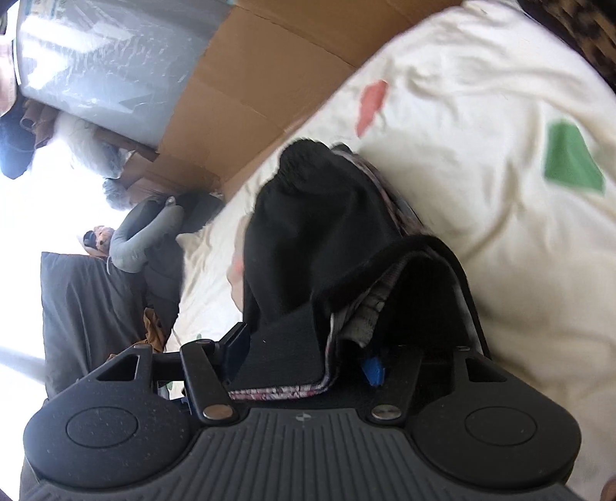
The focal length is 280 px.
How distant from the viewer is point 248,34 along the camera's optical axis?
0.30 m

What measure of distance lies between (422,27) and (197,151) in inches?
22.31

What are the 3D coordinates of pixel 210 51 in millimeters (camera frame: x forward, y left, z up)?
(345, 149, 330)

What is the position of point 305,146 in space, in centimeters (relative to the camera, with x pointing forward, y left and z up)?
(25.0, 0.0, 10.5)

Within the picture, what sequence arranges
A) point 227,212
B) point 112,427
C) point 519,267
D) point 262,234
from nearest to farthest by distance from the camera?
point 112,427, point 519,267, point 262,234, point 227,212

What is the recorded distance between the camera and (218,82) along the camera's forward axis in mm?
411

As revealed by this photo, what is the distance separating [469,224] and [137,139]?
31.49 inches

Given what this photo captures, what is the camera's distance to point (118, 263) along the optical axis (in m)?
0.68

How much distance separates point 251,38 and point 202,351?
16.29 inches

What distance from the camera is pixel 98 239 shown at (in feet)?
2.50

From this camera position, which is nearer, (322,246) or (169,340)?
(322,246)

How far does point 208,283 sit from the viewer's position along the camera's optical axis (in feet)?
1.70

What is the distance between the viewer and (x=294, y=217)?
24.0 cm

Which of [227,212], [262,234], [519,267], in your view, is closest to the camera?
[519,267]

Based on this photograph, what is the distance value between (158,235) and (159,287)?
0.14 m

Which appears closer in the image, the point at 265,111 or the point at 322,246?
the point at 322,246

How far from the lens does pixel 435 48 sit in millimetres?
203

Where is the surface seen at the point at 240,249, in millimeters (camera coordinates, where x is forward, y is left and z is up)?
(443, 101, 18)

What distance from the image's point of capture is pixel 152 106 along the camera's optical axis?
0.52 metres

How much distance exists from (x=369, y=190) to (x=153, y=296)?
0.64 m

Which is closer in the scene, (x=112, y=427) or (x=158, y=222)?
(x=112, y=427)

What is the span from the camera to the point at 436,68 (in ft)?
0.67

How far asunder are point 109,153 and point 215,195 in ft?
1.15
